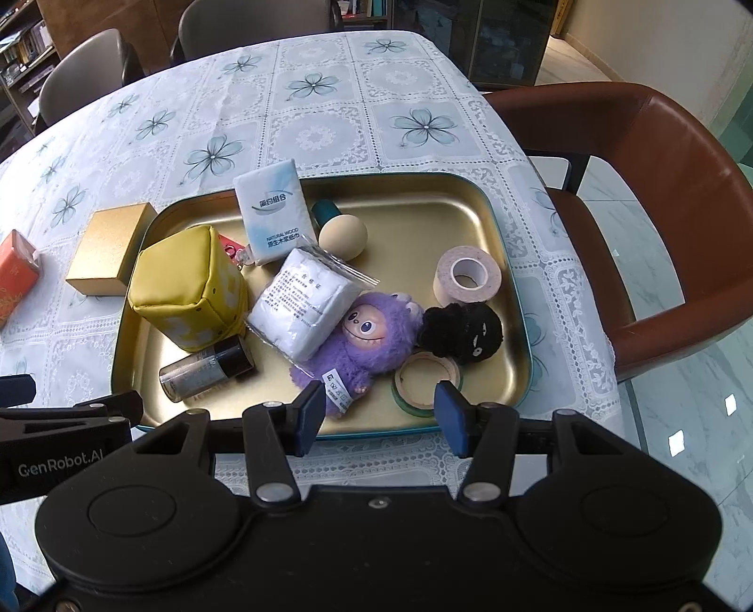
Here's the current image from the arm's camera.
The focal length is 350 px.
Looking from the camera, where would a wedge on the bagged white cloth pack at <304, 301> stop it from drifting sideways into the yellow cushion cube at <188, 292>, left or right?
(A) left
(B) right
-> (A)
If the robot must leave behind whichever item appears nearer the top of the photo, which of the purple plush or the tissue pack at <276, 212> does it take?
(A) the purple plush
(B) the tissue pack
-> (A)
If this picture were rotated 90 degrees counterclockwise, which of the black pompom toy or the tissue pack at <276, 212> would be further left?
(A) the black pompom toy
(B) the tissue pack
-> (B)
From the camera, which is not to the left of the other, the purple plush or the yellow cushion cube at <188, 292>?
(A) the yellow cushion cube
(B) the purple plush
-> (B)
Would pushing the bagged white cloth pack at <304, 301> toward the black pompom toy send it rightward in this image?
(A) no
(B) yes
-> (B)
